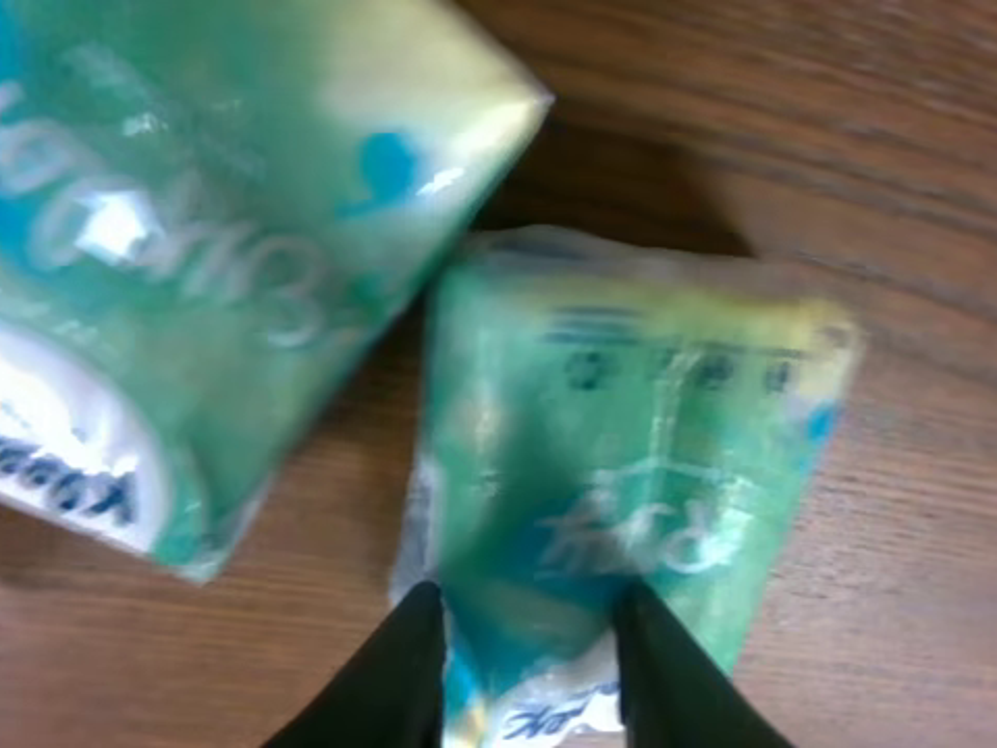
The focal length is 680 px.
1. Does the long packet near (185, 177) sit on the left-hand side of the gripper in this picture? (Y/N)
Y
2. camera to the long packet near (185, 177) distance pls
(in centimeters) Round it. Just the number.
6
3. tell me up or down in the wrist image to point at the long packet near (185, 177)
up
